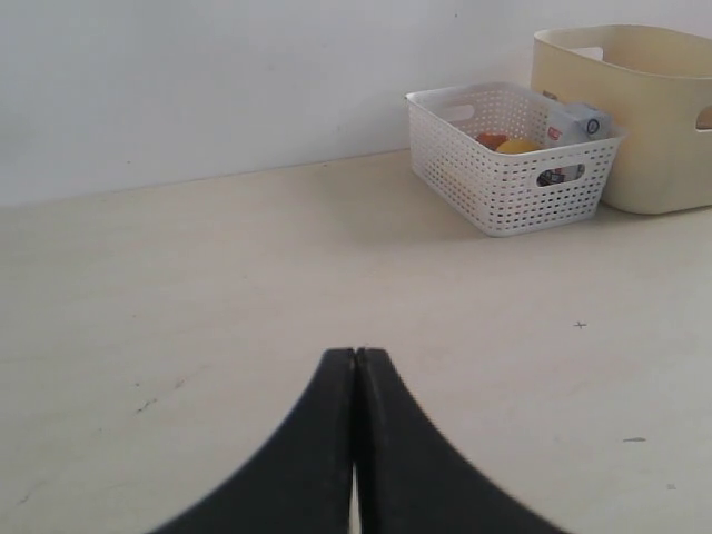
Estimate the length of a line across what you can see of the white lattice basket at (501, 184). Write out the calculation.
Real size ~ 22.0 cm
Edge pixels: (410, 124), (600, 196)
Size in pixels = sqrt((600 - 410)**2 + (196 - 124)**2) = 203 px
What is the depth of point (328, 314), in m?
0.44
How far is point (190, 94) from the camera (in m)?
0.62
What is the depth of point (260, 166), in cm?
69.3
